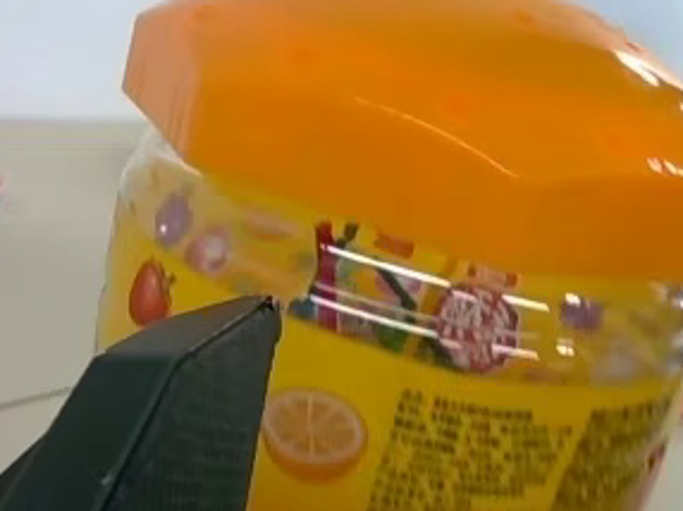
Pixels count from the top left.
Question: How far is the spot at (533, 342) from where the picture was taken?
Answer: 14.4 centimetres

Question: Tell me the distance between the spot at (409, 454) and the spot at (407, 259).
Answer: 3.0 centimetres

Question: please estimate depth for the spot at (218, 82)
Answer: 14.9 centimetres

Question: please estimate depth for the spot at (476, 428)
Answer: 14.4 centimetres

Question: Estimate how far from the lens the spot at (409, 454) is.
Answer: 14.4 centimetres

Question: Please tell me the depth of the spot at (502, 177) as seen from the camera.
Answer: 13.6 centimetres

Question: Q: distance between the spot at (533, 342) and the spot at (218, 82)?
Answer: 6.2 centimetres

